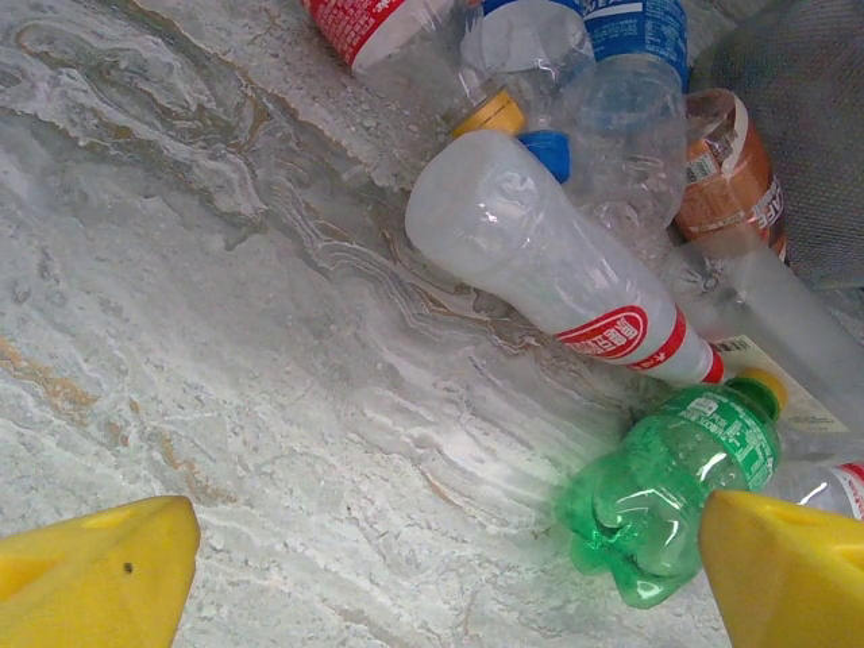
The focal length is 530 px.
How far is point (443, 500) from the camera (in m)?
0.22
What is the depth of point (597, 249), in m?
0.22
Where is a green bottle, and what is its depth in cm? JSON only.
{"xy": [631, 506], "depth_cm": 21.6}
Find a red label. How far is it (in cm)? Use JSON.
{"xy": [616, 334], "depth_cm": 23.1}
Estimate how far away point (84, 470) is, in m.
0.16
